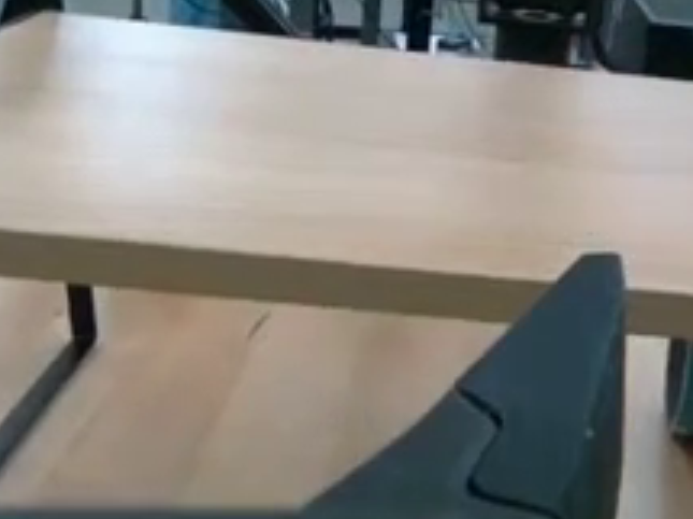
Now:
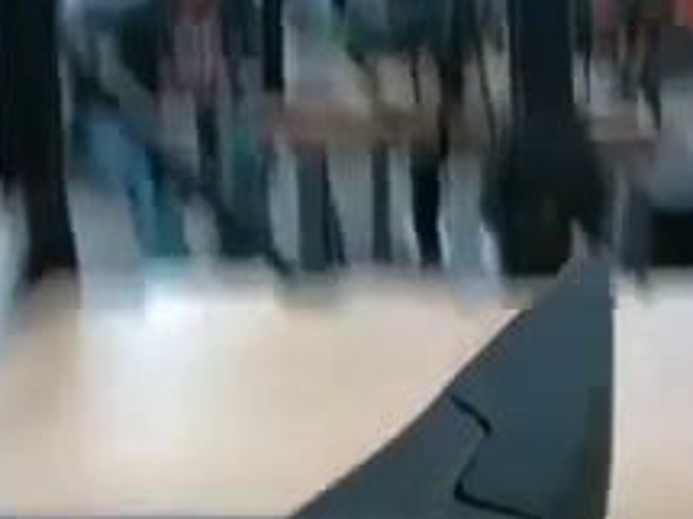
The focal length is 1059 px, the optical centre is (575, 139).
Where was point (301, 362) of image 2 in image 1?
[290, 113]
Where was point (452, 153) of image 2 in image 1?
out of view
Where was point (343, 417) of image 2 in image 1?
[332, 168]
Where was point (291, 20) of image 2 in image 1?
out of view
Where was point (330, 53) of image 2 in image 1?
out of view
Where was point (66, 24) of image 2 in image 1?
out of view
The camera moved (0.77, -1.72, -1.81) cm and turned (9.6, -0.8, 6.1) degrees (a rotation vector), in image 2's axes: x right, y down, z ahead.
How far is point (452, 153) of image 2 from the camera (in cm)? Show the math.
In image 1: out of view, so can't triangulate
Estimated depth ≈ 203.8 cm
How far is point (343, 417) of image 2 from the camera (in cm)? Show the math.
In image 1: (332, 168)
Lens distortion: small
Without the rotation = (332, 168) rotated by (-9.6, 0.8, -6.1) degrees = (357, 373)
Shift in y = 373 - 417 = -44 px
Pixels from centre = 373 - 139 = 234 px
Depth = (focal length × move down - pixels from centre × move ahead) / shift = (1059 × (-1.72) - 234 × (-1.81)) / (-44) = (-1821.48 - (-423.54)) / (-44) = -1397.94 / (-44) = 31.8 cm
